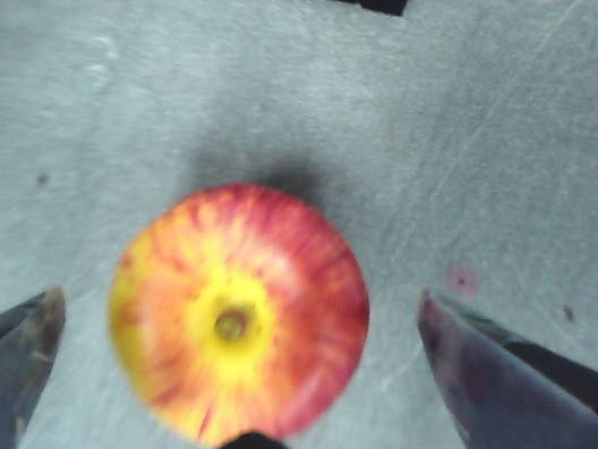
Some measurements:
Robot, how far are your fingertips from the apple located at (240, 313)? In inches, please. Digits only.
Answer:
0.3
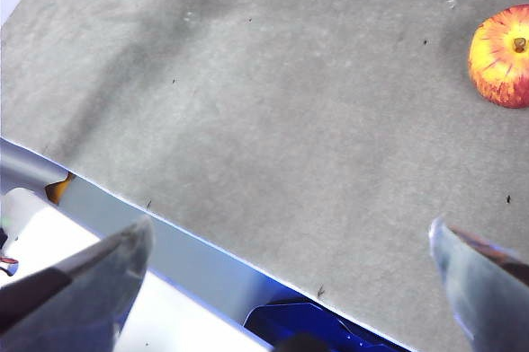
Robot, how far are your fingertips from the apple? In inches, please. Digits only.
Answer:
9.3
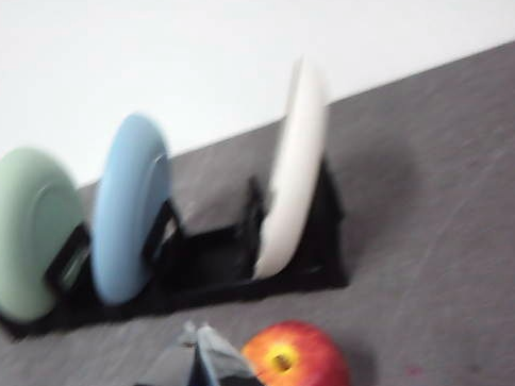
Robot, how far are your fingertips from the green plate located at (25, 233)? In inches, please. Digits only.
Answer:
14.9
